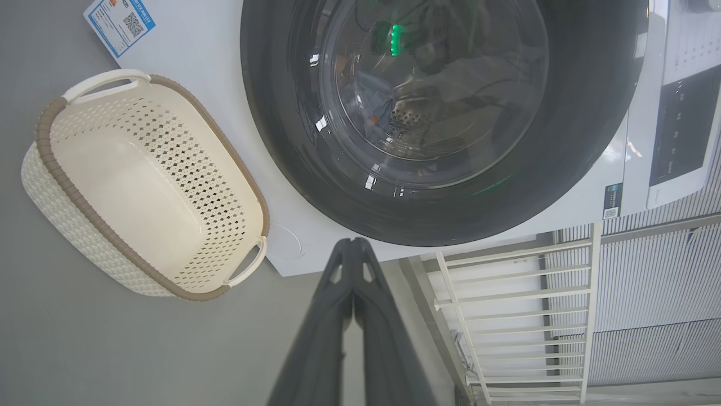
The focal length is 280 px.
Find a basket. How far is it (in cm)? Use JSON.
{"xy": [138, 184], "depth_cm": 42.7}
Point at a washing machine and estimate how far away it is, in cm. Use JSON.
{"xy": [454, 126], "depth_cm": 40.6}
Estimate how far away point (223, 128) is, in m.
0.439
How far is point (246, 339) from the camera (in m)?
0.523
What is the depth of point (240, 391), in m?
0.482
